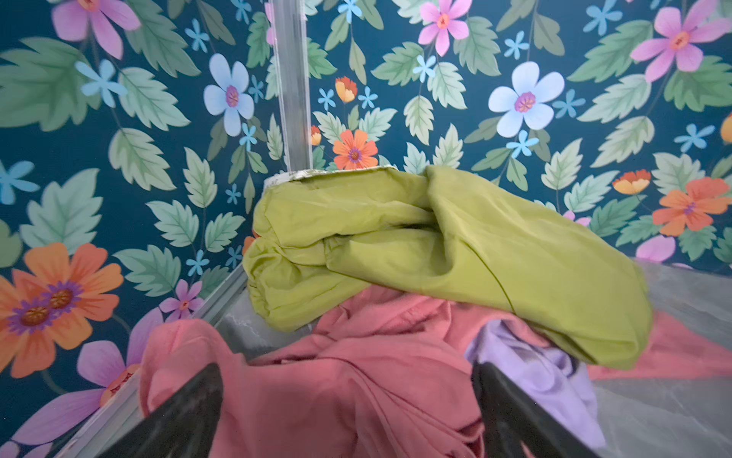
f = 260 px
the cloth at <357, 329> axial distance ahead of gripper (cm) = 8.4
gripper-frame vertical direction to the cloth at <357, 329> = down
